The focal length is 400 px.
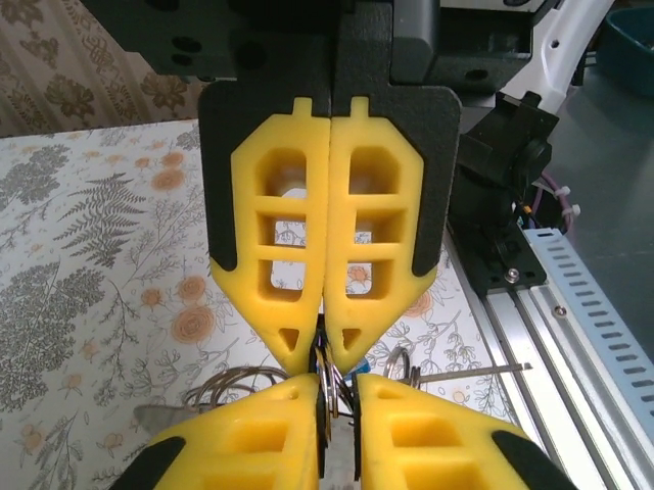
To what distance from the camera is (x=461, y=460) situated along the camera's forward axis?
0.192ft

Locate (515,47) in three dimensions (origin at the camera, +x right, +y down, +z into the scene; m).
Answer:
(0.047, -0.050, 0.100)

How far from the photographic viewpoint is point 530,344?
342 mm

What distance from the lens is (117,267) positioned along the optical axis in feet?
1.342

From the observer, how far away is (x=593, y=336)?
0.344 metres

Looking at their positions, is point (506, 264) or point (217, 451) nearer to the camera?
point (217, 451)

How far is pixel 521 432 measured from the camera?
6.5 cm

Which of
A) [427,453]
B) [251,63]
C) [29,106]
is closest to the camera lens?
[427,453]

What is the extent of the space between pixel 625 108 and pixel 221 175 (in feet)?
2.223

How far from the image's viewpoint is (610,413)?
0.303m

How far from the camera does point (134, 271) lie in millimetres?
405

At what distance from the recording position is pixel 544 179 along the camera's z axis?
46.1 cm

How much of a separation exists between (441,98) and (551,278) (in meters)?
0.366

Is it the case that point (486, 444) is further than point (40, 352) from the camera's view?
No

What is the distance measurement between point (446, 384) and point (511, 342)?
73 mm

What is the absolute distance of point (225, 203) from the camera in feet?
0.276

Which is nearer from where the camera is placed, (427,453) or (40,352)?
(427,453)

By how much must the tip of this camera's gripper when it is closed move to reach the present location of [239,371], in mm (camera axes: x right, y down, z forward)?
(-78, 71, 240)

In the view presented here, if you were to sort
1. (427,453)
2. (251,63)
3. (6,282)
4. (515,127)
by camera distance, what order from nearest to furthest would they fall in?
1. (427,453)
2. (251,63)
3. (515,127)
4. (6,282)

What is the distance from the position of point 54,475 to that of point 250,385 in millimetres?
150

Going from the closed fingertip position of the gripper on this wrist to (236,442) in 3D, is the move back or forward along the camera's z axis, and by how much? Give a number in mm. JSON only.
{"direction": "back", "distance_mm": 21}

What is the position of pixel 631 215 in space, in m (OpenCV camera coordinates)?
(0.329, -0.033, 0.431)

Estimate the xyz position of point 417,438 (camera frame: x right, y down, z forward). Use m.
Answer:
(0.016, 0.036, 0.073)

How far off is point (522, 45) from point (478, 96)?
1.9cm

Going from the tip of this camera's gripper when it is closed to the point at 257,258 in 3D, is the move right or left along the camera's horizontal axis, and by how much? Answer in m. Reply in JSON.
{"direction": "left", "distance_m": 0.018}

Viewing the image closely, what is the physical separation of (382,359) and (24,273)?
0.375m

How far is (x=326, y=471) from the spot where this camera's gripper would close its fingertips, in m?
0.229
